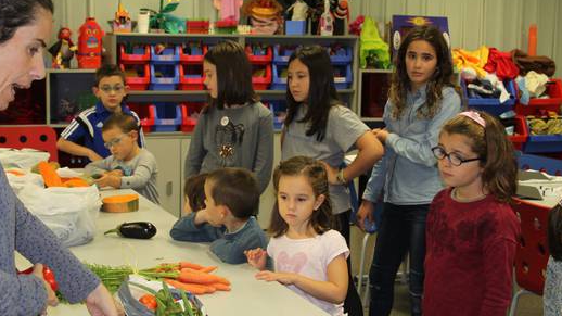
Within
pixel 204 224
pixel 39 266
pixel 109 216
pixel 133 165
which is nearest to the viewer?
pixel 39 266

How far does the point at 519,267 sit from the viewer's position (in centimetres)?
338

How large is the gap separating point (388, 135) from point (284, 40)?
12.4 ft

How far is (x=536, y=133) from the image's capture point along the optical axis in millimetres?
6684

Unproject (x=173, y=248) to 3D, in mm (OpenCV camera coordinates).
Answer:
(-343, 286, 2516)

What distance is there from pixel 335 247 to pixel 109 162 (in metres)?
1.87

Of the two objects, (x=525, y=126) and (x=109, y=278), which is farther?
(x=525, y=126)

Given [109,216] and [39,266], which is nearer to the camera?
[39,266]

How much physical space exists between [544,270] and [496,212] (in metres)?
1.19

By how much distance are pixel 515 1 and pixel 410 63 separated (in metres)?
5.16

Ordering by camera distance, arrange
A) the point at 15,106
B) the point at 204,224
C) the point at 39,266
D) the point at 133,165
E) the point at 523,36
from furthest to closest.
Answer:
the point at 523,36 → the point at 15,106 → the point at 133,165 → the point at 204,224 → the point at 39,266

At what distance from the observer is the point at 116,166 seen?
3.80 metres

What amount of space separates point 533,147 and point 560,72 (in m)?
1.58

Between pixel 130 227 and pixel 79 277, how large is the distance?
1.21m

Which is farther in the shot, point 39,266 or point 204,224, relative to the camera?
point 204,224

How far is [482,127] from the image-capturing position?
2.26 m

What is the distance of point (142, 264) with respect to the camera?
7.56 ft

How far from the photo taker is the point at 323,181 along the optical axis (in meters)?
2.40

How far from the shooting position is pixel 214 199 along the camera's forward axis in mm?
2504

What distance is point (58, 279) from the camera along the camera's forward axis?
1.45 m

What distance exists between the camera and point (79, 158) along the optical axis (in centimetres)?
502

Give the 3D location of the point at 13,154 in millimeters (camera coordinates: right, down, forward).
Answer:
(-1251, -15, 3672)

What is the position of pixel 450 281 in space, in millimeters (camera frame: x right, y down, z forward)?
(469, 342, 2226)
